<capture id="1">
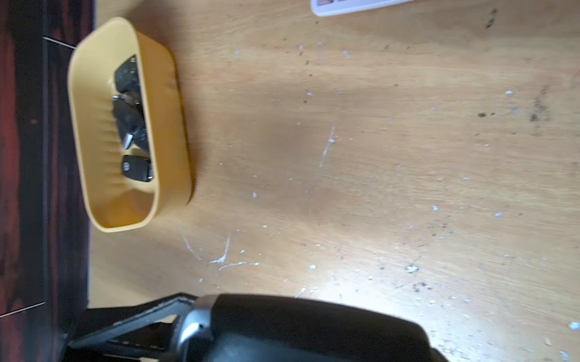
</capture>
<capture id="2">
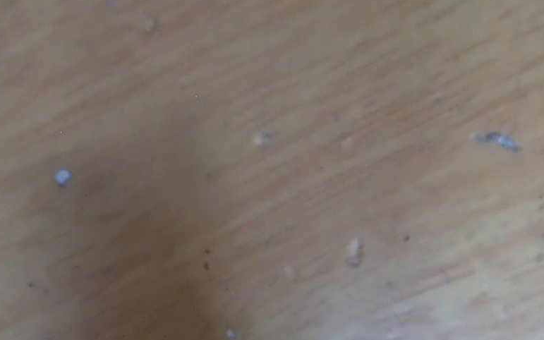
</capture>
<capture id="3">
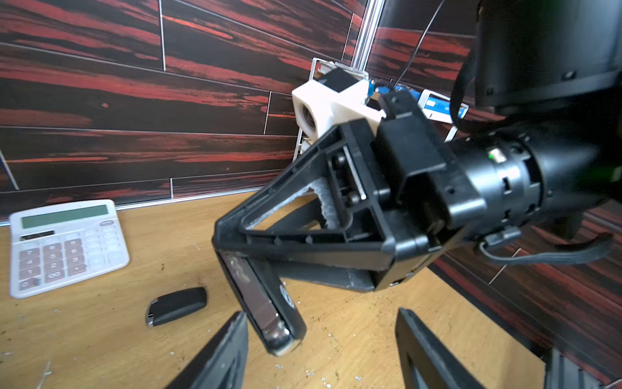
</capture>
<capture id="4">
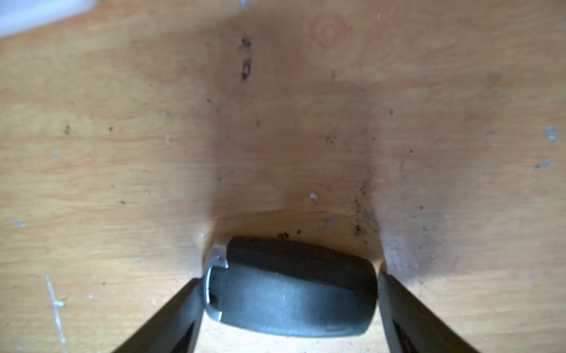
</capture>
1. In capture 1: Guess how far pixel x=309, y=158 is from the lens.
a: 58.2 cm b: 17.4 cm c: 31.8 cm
c
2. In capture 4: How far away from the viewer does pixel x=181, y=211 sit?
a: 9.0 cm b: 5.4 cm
a
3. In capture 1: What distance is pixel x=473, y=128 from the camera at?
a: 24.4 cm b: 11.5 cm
a
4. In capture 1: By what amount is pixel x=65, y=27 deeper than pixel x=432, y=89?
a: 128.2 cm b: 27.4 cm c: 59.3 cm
b
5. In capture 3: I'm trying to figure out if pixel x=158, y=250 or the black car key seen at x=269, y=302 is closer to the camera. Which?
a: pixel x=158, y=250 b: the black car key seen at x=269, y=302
b
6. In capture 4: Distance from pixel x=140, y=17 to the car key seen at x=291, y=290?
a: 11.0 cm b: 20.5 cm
a
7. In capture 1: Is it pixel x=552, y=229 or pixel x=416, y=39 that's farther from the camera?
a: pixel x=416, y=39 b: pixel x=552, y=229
a
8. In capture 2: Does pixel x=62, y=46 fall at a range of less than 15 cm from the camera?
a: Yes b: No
a
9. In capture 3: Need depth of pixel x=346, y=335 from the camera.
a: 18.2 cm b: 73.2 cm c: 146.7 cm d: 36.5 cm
d
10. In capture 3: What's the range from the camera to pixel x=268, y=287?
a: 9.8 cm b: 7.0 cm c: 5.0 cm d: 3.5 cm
a
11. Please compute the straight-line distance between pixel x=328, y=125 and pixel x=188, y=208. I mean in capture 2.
2.9 cm
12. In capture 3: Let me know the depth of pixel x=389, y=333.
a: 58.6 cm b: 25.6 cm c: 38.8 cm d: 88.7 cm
c
